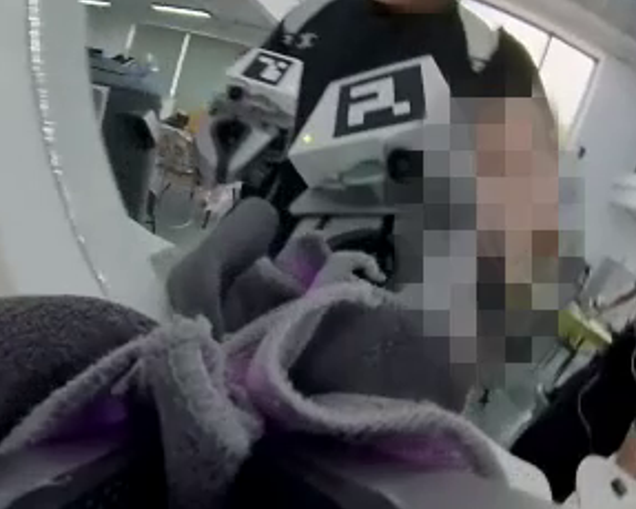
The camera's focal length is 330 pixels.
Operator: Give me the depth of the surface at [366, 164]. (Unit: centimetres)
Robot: Approx. 18 centimetres
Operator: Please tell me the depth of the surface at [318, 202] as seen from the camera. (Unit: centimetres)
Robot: Approx. 19 centimetres
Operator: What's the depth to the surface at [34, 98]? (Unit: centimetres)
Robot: Approx. 9 centimetres
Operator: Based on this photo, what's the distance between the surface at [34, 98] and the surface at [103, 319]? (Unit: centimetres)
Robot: Approx. 10 centimetres
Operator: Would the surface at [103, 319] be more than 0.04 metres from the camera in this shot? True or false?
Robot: True
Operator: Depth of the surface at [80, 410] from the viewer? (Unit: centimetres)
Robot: Approx. 7 centimetres
